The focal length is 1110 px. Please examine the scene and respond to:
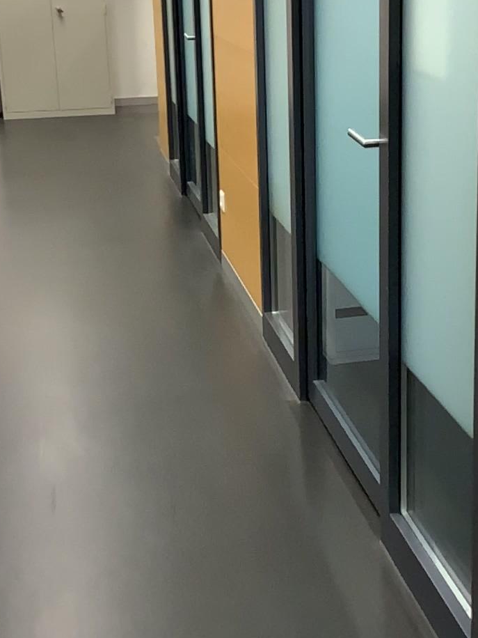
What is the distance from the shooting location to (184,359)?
4.09 m

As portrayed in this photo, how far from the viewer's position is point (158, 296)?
480cm

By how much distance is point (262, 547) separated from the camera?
9.30 feet

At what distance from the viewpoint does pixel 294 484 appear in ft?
10.3

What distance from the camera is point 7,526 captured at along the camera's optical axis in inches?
117

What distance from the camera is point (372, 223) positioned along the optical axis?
9.39ft

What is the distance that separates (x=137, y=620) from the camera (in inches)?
101

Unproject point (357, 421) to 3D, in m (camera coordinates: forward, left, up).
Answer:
(3.53, -0.37, -0.32)

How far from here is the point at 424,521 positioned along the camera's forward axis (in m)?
2.92

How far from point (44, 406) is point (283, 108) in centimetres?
126

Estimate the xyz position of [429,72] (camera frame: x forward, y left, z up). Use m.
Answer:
(2.16, -0.38, 0.49)

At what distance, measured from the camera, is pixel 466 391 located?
7.25 feet

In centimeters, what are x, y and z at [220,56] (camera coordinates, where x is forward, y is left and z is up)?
(474, 8, 114)
